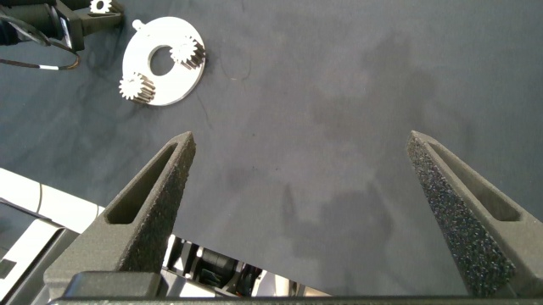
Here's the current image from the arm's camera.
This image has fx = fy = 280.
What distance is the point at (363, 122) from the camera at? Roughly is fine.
Depth: 0.35 metres.
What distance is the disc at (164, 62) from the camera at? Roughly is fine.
Depth: 0.42 metres.
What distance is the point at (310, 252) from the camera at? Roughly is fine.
Depth: 0.34 metres.
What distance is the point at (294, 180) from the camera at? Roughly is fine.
Depth: 0.36 metres.
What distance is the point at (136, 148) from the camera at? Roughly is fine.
Depth: 0.42 metres.
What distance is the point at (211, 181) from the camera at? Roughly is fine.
Depth: 0.38 metres.
